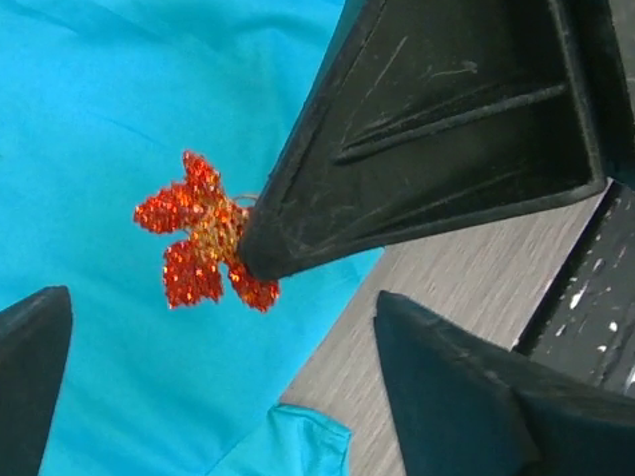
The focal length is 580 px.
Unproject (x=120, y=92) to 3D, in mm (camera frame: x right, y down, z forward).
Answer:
(-131, -97, 368)

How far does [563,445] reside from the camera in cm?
7.1

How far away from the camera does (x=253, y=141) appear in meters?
0.378

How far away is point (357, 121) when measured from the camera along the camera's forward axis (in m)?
0.132

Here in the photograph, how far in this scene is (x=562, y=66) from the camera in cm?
11.9

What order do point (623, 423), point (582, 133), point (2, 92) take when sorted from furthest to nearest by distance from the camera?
point (2, 92) > point (582, 133) > point (623, 423)

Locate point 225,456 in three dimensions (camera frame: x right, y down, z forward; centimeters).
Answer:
(-5.4, 12.8, 33.4)

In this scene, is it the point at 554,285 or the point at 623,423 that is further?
the point at 554,285

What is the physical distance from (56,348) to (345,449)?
0.822 ft

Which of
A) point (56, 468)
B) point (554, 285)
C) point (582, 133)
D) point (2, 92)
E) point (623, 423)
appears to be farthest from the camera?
point (554, 285)

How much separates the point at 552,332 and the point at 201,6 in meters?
0.314

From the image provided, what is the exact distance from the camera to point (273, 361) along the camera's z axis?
34.6 centimetres

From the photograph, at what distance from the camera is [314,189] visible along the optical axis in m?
0.138

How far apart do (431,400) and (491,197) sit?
0.164 feet

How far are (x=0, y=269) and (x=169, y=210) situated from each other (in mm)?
239

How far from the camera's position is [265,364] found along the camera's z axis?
0.346 m

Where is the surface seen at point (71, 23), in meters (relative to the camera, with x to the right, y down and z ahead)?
(-0.166, -0.145, 0.367)

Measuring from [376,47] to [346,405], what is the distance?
0.277 metres

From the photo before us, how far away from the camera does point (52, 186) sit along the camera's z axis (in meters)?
0.348

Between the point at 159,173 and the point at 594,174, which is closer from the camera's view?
the point at 594,174

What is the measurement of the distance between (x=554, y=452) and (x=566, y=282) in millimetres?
361

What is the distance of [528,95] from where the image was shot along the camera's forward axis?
0.408ft

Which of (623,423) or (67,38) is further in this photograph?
(67,38)
